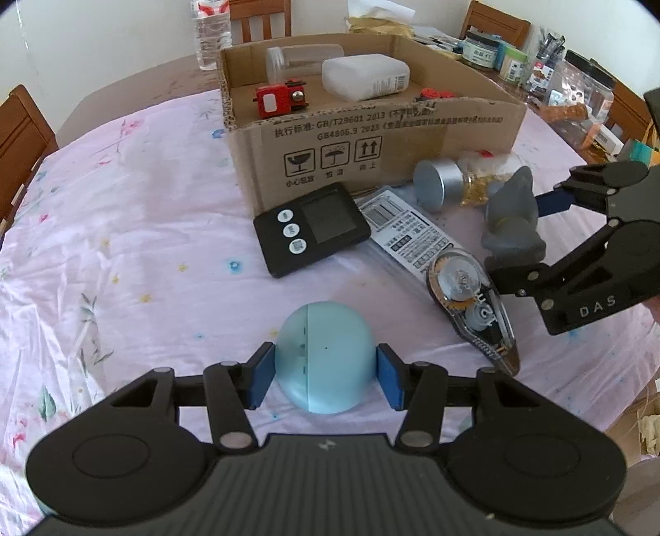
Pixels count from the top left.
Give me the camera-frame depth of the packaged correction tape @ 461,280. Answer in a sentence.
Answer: The camera sees the packaged correction tape @ 461,280 at a depth of 16.8cm.
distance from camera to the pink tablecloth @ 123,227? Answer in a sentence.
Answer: The picture puts the pink tablecloth @ 123,227 at a depth of 20.8cm.
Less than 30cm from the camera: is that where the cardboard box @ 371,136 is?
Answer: yes
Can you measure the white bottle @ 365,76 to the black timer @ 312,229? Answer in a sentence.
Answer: The white bottle @ 365,76 and the black timer @ 312,229 are 19.7cm apart.
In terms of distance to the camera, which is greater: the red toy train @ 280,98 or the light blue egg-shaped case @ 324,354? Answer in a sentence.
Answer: Out of the red toy train @ 280,98 and the light blue egg-shaped case @ 324,354, the one further from the camera is the red toy train.
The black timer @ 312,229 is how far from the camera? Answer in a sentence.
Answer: The black timer @ 312,229 is at a depth of 19.4cm.
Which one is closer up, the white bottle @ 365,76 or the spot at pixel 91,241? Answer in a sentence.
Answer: The white bottle @ 365,76 and the spot at pixel 91,241 differ in depth, and the closer of them is the spot at pixel 91,241.
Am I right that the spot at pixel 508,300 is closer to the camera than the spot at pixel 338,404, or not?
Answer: no
